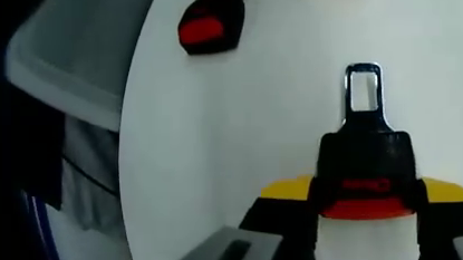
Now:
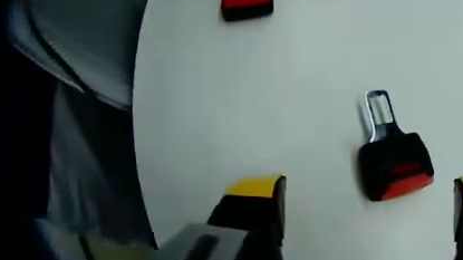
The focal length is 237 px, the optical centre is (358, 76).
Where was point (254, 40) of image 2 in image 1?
[218, 76]
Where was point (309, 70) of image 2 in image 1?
[269, 128]
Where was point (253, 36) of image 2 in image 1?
[218, 70]
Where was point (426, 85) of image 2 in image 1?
[455, 167]
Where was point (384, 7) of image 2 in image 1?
[413, 23]
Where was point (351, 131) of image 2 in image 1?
hidden
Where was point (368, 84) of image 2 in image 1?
hidden
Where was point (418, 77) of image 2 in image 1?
[445, 153]
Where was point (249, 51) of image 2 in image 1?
[209, 91]
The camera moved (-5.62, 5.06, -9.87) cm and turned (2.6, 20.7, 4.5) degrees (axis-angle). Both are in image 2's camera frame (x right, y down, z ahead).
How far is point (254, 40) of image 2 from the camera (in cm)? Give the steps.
Same point in image 1: (218, 76)
Lens distortion: too large to triangulate
Depth ≈ 20.8 cm
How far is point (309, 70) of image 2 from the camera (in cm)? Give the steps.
Same point in image 1: (269, 128)
Lens distortion: too large to triangulate
Depth ≈ 21.0 cm
